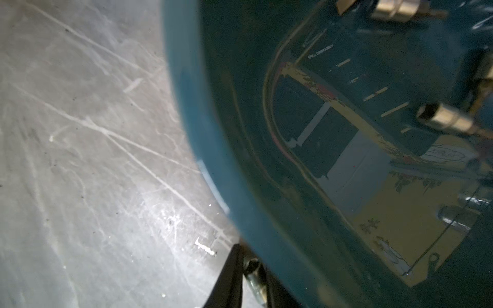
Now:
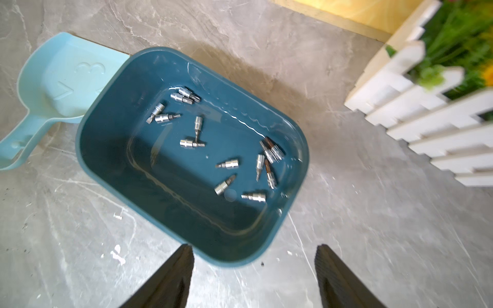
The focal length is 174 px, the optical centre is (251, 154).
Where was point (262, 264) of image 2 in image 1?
out of view
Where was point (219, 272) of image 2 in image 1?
out of view
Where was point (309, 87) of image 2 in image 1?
out of view
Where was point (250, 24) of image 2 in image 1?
out of view
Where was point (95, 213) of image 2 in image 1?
[152, 225]
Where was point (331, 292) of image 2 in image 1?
on the gripper
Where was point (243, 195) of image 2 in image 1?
out of view
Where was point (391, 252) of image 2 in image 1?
out of view
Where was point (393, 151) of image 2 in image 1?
out of view
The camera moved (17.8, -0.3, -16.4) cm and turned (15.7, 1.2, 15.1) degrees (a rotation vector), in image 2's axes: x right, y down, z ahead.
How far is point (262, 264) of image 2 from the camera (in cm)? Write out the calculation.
In image 1: out of view, so can't triangulate
Estimated depth ≈ 23.2 cm
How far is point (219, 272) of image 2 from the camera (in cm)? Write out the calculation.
In image 1: out of view, so can't triangulate
Estimated depth ≈ 23.1 cm
